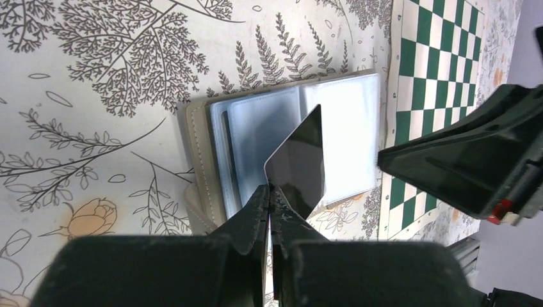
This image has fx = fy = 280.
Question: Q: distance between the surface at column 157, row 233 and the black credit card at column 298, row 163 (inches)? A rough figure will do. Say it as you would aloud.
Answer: three inches

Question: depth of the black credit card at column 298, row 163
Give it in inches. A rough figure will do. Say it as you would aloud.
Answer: six inches

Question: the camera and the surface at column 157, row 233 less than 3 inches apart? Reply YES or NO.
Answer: NO

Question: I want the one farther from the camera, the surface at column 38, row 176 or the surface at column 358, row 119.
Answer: the surface at column 358, row 119

